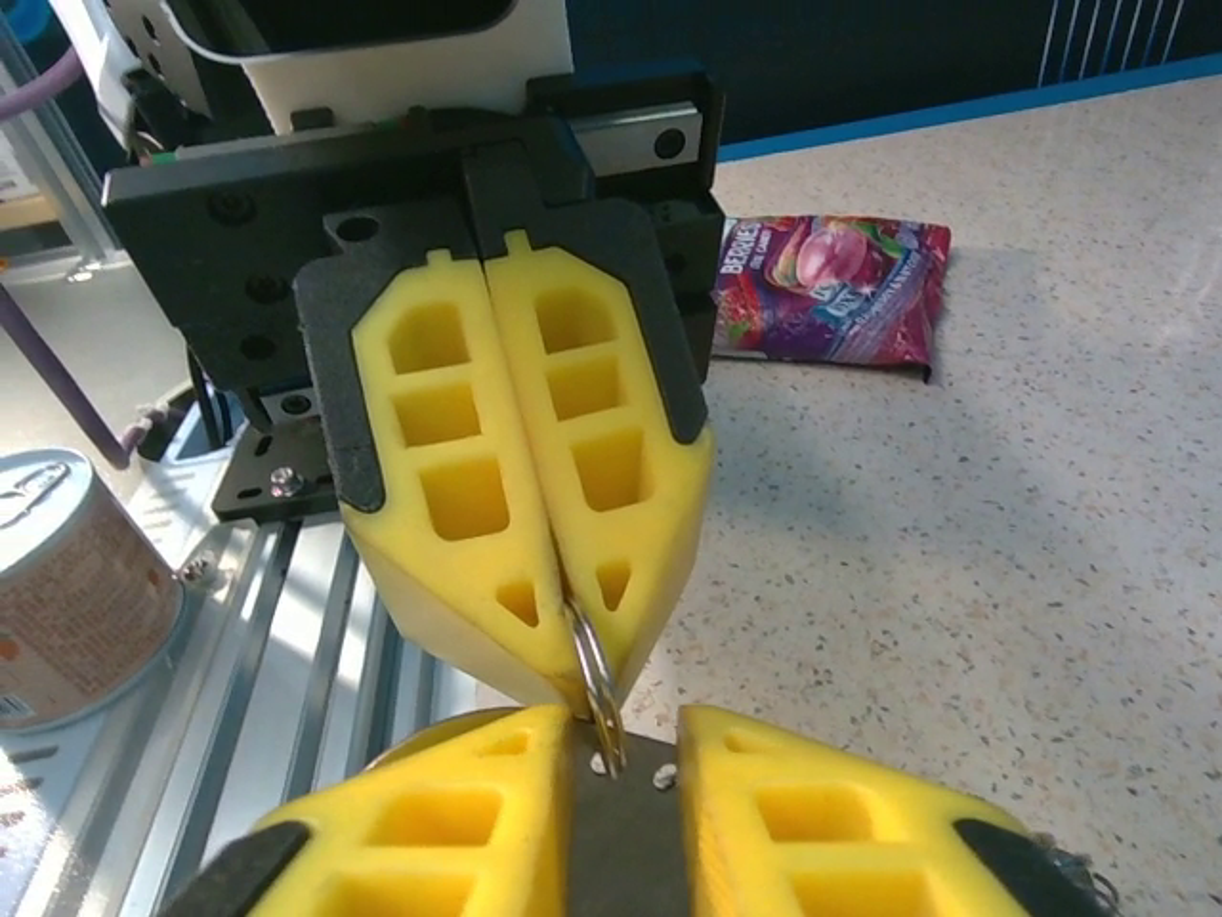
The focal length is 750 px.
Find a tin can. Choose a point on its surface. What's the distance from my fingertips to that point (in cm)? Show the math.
Where the fingertips would meet: at (624, 744), depth: about 9.3 cm
Tin can: at (90, 597), depth: about 23.9 cm
Forward = object depth - fingertip depth = 23.9 - 9.3 = 14.6 cm
Right of the fingertips: about -17.0 cm
Down from the fingertips: about 0.8 cm
Distance = sqrt(forward^2 + right^2 + down^2) = sqrt(14.6^2 + (-17.0)^2 + 0.8^2) = 22.4 cm
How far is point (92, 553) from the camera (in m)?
0.24
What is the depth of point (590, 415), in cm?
10.4
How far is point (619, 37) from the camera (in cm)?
58.7
